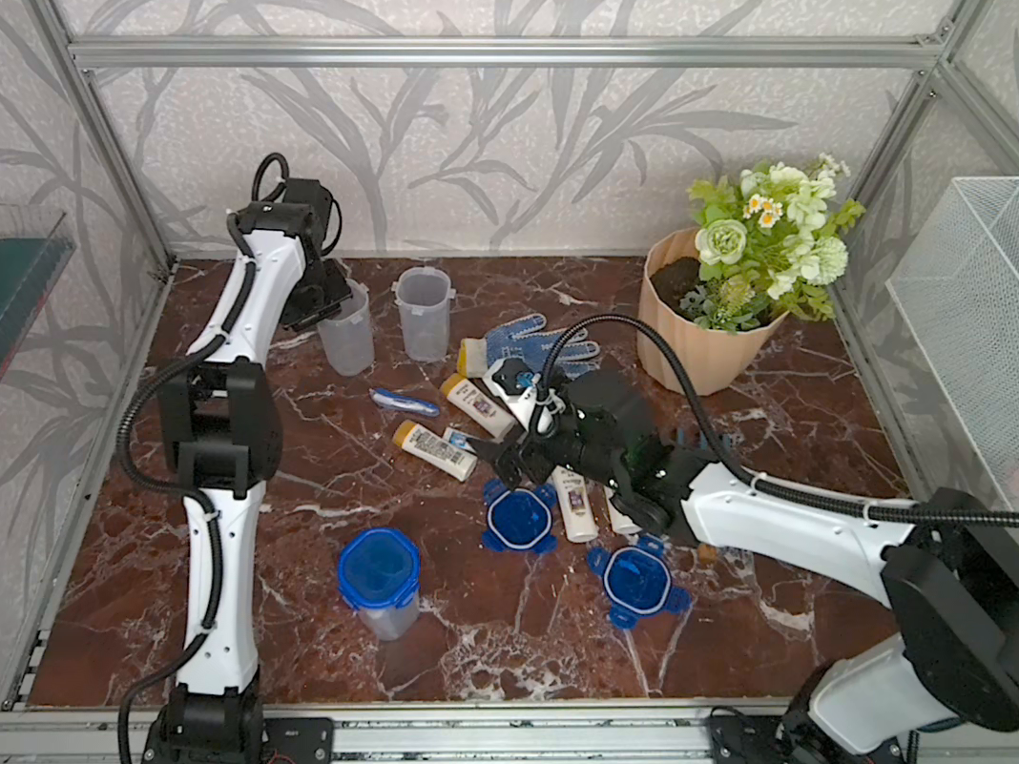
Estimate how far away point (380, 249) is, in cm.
127.1
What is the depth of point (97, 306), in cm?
108.2
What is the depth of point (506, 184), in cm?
116.6
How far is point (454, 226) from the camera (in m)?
1.23
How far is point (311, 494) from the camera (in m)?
0.95
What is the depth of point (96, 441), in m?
1.06
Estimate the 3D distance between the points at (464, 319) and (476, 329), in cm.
2.9
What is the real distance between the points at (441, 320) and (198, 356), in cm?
44.1
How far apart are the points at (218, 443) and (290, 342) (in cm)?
48.1
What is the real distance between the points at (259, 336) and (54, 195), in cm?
52.4
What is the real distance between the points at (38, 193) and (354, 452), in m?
0.55
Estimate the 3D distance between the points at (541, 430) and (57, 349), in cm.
68.8
